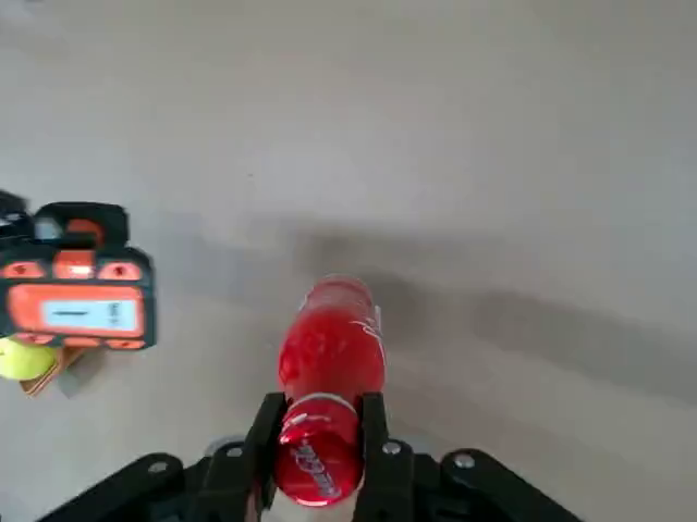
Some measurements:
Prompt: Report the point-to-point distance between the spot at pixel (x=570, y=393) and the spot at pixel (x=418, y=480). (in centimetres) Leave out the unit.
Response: 33.2

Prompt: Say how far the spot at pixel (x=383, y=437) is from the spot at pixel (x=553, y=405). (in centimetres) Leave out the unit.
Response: 33.0

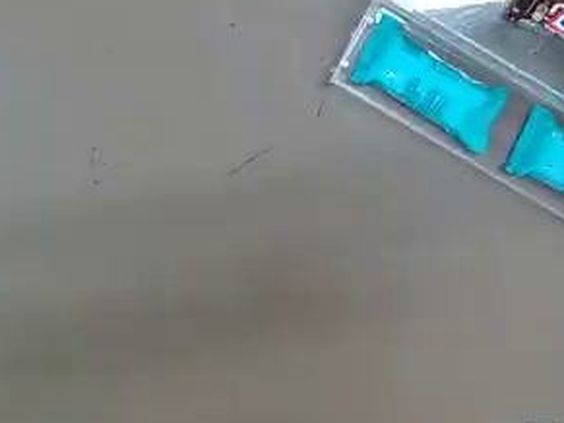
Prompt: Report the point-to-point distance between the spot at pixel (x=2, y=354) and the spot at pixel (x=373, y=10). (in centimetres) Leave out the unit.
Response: 43.5

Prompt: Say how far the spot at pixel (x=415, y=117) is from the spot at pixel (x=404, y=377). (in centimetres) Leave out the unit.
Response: 22.5

